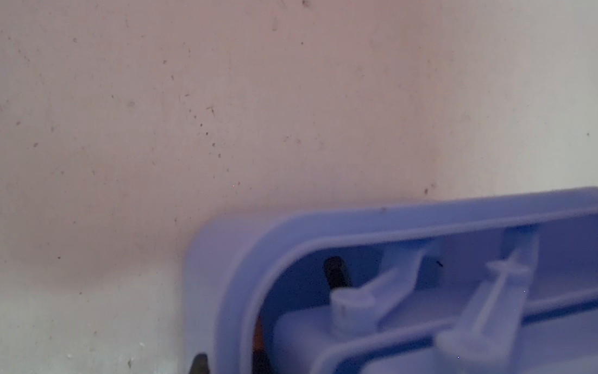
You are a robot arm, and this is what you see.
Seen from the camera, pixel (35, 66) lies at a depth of 111 mm.
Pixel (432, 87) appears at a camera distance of 205 mm.
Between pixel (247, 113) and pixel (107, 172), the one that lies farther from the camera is pixel (247, 113).
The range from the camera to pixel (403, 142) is 196 mm.
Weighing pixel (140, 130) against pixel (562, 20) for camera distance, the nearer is pixel (140, 130).
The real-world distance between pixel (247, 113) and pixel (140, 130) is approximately 46 mm.
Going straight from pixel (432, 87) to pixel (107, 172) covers 165 mm.
